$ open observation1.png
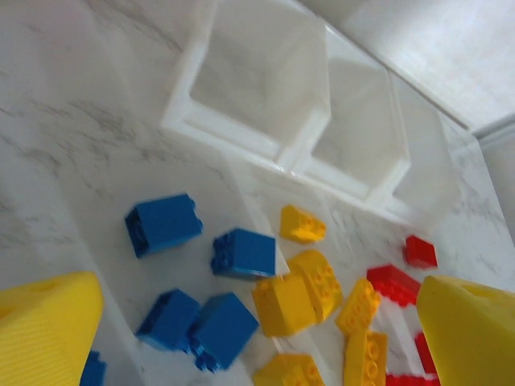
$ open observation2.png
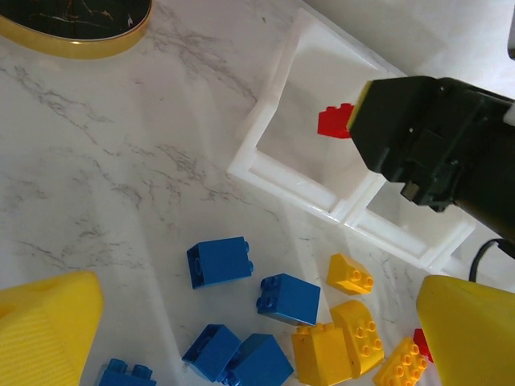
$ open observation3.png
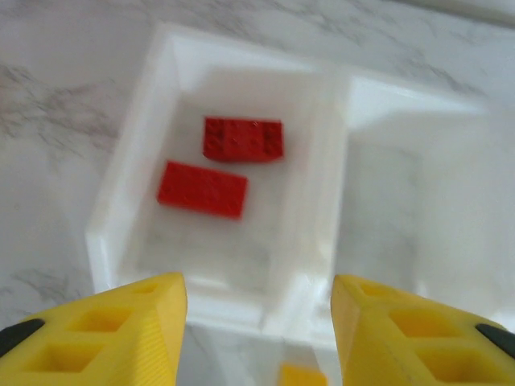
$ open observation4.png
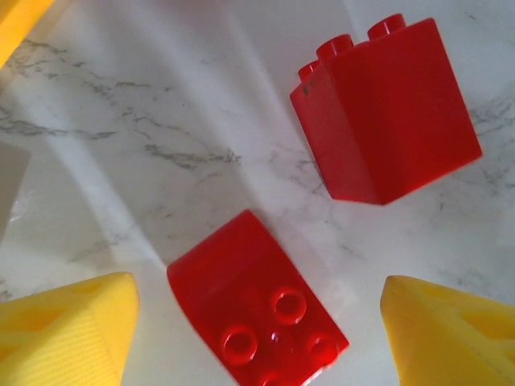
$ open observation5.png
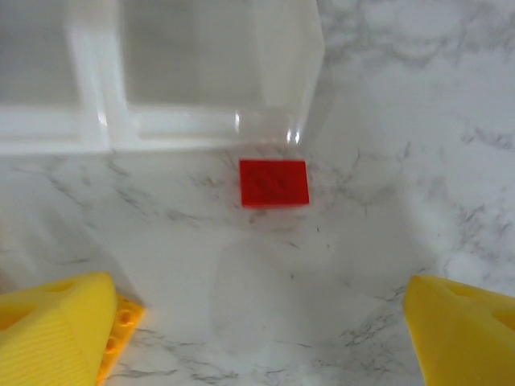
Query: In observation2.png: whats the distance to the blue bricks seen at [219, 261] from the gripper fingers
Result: 14.4 cm
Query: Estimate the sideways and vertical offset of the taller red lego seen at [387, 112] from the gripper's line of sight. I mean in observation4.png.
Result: right by 3.1 cm and up by 5.2 cm
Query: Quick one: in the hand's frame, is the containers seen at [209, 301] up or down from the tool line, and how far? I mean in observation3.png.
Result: down by 8.0 cm
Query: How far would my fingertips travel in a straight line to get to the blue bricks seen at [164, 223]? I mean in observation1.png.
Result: 12.9 cm
